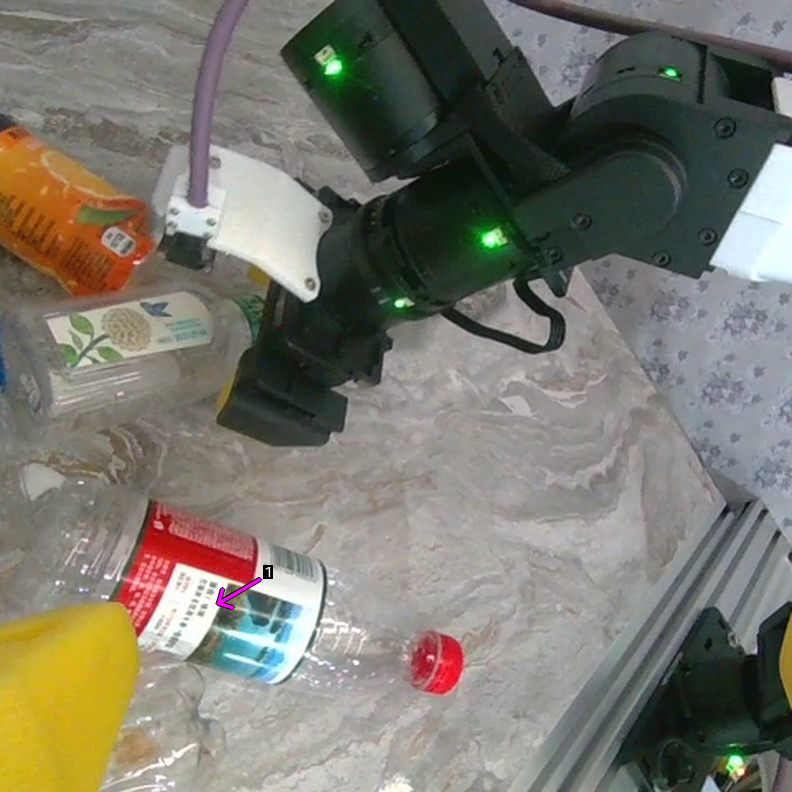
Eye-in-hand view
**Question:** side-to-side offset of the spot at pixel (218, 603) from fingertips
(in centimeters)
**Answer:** 10.3 cm left, more or less.

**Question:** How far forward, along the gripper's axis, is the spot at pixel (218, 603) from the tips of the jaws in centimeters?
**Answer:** Looks like 14.5 cm.

